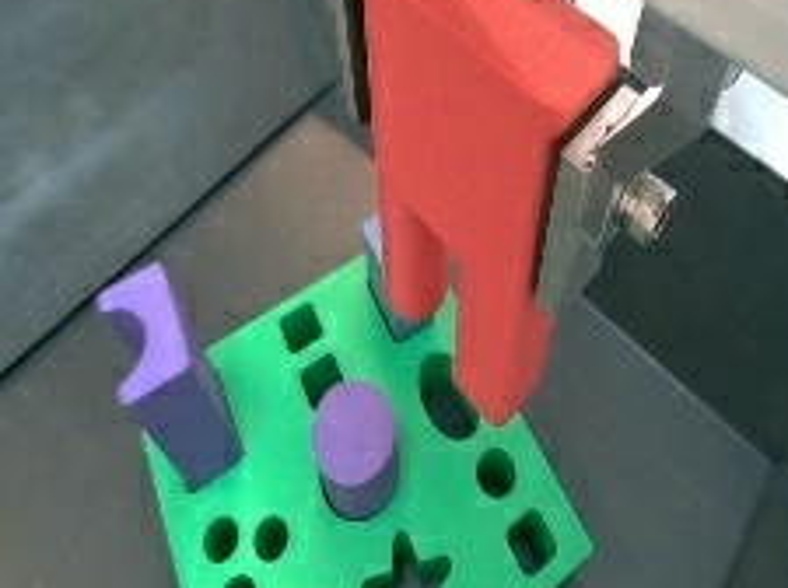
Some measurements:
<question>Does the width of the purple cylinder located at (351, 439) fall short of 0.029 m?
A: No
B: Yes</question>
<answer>A: No</answer>
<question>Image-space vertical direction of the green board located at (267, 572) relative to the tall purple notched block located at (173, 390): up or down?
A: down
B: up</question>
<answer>A: down</answer>
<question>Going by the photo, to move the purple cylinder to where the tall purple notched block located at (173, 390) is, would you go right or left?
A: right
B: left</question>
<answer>B: left</answer>
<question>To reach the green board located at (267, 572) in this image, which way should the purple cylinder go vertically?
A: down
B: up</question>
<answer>A: down</answer>
